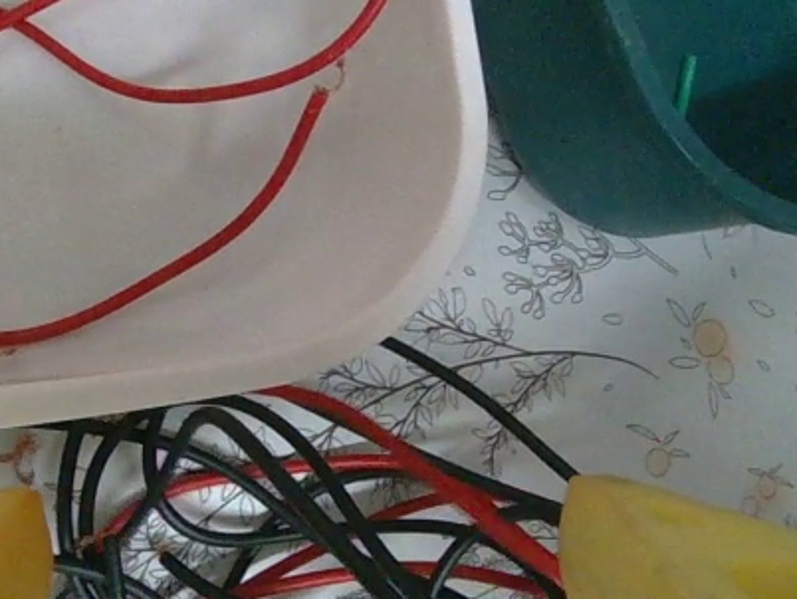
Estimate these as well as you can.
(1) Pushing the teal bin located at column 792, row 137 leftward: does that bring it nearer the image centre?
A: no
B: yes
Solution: B
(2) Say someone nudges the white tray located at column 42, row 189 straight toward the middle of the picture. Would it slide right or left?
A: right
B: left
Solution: A
